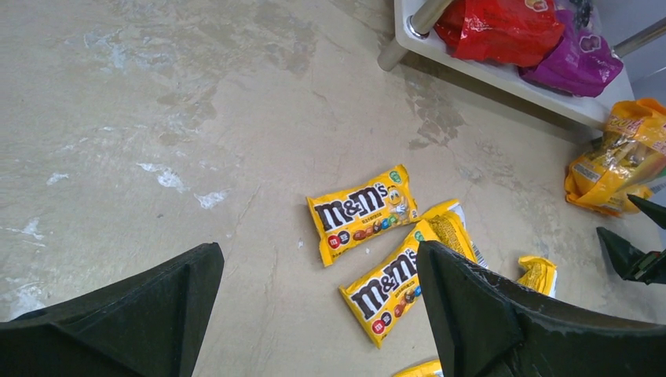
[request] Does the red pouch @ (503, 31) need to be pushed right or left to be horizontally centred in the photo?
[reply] Left.
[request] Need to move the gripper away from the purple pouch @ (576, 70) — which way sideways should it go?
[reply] Left.
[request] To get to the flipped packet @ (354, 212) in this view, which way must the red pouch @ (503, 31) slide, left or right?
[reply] Left.
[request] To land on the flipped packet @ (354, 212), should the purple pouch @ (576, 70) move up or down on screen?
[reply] Down.
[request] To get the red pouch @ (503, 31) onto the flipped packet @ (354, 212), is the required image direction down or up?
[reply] Down.
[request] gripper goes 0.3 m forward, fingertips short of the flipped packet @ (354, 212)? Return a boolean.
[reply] False
